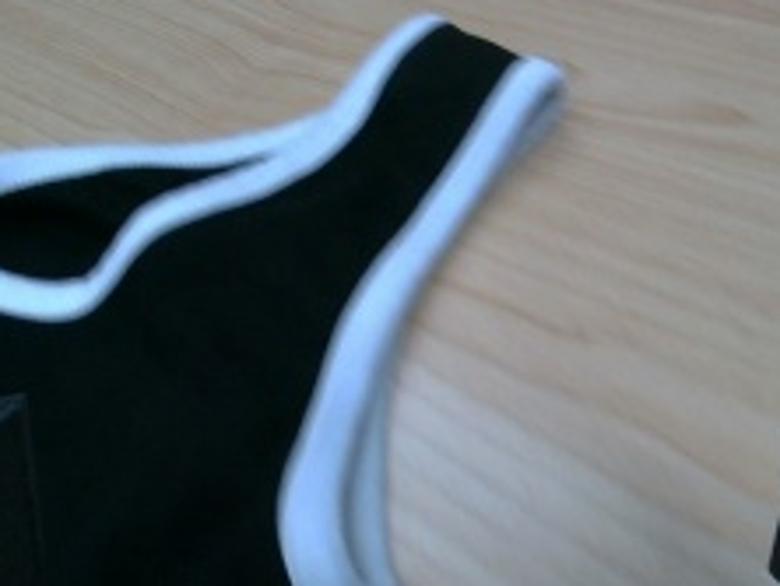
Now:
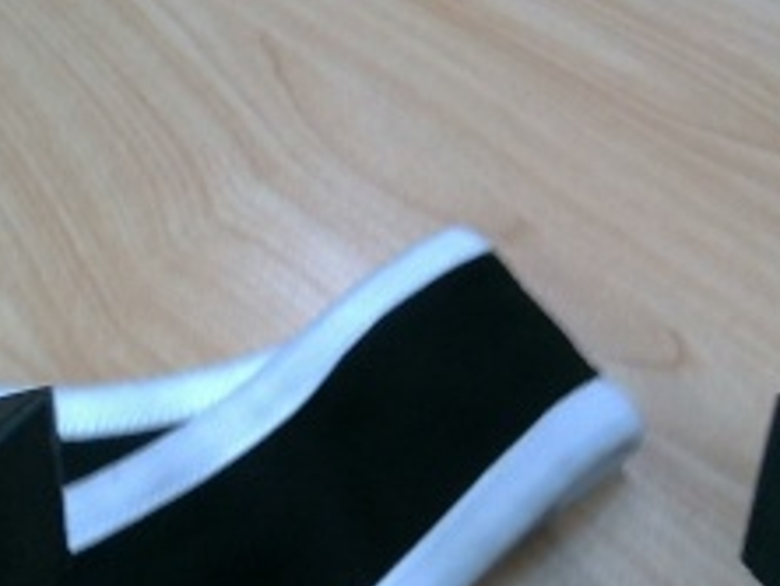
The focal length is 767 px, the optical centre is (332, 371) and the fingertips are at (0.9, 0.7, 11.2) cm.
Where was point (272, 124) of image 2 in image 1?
[268, 16]
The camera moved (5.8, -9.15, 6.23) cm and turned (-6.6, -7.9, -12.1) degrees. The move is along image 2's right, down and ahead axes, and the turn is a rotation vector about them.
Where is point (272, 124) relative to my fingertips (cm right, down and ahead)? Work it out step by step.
Match in image 1: (268, 16)
Lens distortion: small
Corrected for the turn = (268, 16) rotated by (6.6, 7.9, 12.1) degrees = (463, -94)
Shift in y = -94 - 124 = -218 px
Pixels from centre = -94 - 371 = -465 px
Depth = (focal length * move down - pixels from centre * move ahead) / shift = (767 * (-9.15) - (-465) * 6.23) / (-218) = (-7018.05 - (-2896.95)) / (-218) = -4121.1 / (-218) = 18.9 cm
Right of the camera = (x - centre x) * depth / focal length = (272 - 332) * 18.9 / 767 = -1.5 cm
Down from the camera = (y - centre y) * depth / focal length = (124 - 371) * 18.9 / 767 = -6.1 cm
From the fingertips = (right, down, depth) - fingertips = (-1.5, -6.1, 18.9) - (0.9, 0.7, 11.2) = (-2.4, -6.8, 7.7) cm
Is that point where the fingertips would close? no
